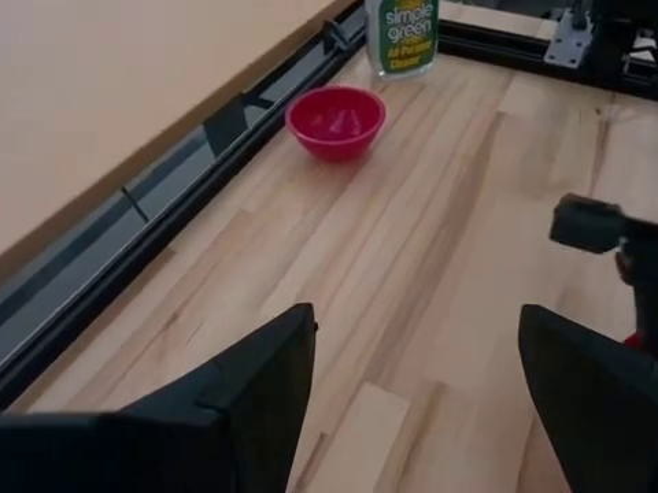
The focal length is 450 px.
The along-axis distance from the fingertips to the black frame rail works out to 0.352 metres.
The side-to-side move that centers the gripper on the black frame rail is 0.261 metres left.
